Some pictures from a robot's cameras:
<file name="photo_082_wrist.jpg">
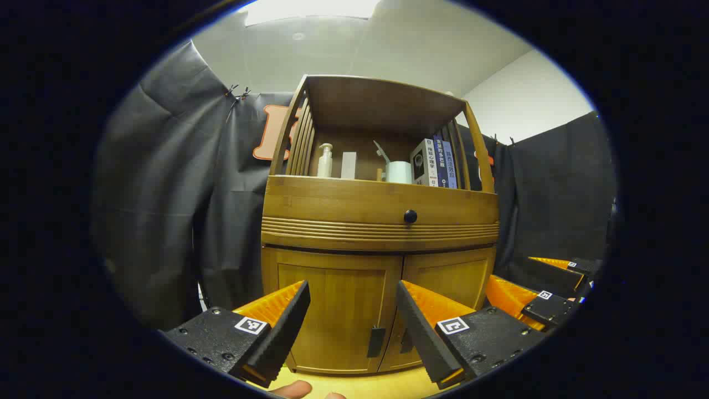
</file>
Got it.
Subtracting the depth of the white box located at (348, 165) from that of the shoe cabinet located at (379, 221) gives -11.5 in.
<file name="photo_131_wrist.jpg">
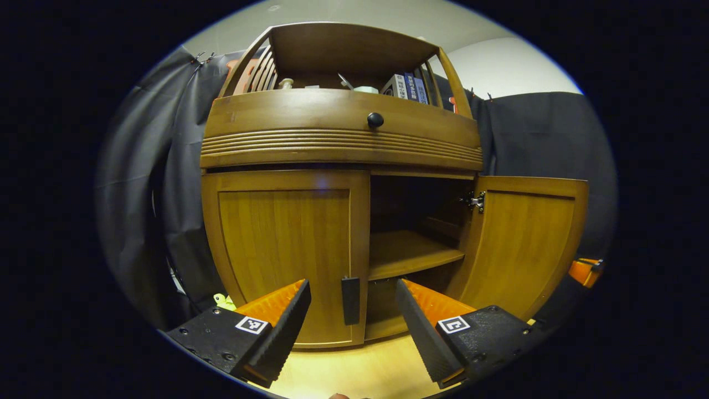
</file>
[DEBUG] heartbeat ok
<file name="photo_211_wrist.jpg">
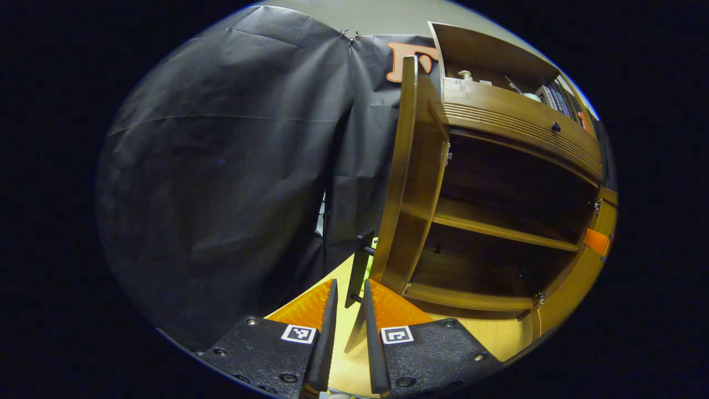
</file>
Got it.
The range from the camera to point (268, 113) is 14.7 in.
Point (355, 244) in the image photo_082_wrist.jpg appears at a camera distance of 11.6 in.
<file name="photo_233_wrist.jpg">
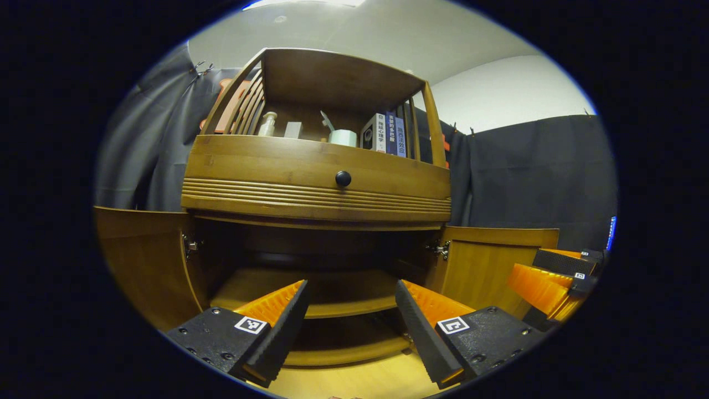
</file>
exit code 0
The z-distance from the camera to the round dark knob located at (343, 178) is 10.4 in.
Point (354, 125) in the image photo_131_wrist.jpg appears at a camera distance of 9.3 in.
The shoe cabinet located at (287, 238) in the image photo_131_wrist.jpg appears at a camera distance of 9.7 in.
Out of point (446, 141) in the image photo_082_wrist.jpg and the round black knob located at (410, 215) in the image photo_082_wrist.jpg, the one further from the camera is point (446, 141) in the image photo_082_wrist.jpg.
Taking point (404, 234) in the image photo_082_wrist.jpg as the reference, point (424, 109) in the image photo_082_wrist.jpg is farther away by 8.6 in.
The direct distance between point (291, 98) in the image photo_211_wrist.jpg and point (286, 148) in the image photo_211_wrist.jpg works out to 6.8 in.
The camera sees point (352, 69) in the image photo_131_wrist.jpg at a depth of 20.4 in.
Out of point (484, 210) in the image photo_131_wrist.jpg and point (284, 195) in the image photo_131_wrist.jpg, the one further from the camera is point (484, 210) in the image photo_131_wrist.jpg.
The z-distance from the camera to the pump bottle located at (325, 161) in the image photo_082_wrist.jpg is 21.8 in.
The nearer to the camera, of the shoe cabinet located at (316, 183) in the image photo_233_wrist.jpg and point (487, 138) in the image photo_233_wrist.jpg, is the shoe cabinet located at (316, 183) in the image photo_233_wrist.jpg.
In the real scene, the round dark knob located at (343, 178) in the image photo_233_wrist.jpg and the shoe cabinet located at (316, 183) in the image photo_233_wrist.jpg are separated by 1.6 in, point to point.
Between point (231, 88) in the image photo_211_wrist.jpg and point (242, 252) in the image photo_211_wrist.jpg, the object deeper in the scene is point (242, 252) in the image photo_211_wrist.jpg.
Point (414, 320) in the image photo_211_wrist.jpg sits 2.8 in from the camera.
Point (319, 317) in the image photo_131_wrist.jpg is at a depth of 11.1 in.
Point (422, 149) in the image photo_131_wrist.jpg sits 10.3 in from the camera.
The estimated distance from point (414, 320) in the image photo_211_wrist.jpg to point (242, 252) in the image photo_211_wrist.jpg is 20.0 in.
